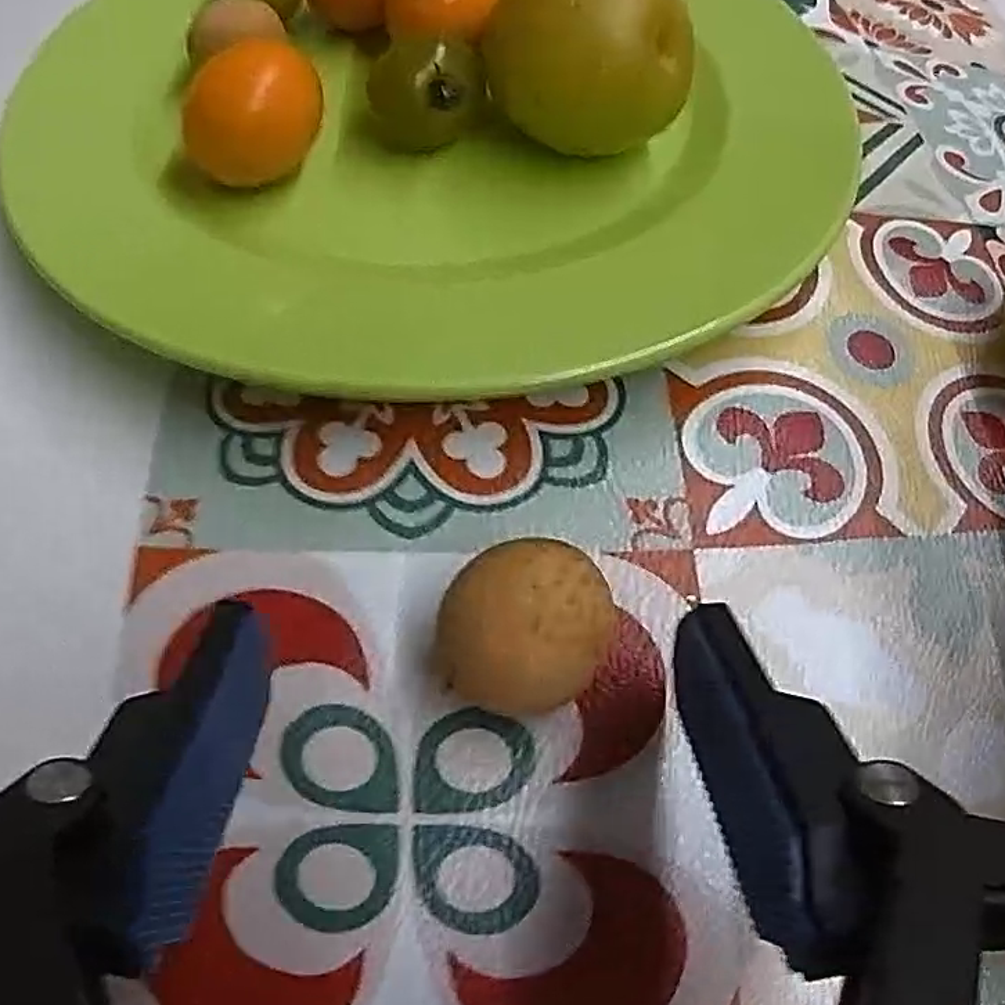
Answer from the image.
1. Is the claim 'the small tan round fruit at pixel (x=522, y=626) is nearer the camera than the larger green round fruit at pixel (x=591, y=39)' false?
no
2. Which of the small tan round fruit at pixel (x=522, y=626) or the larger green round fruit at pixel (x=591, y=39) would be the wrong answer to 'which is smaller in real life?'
the larger green round fruit
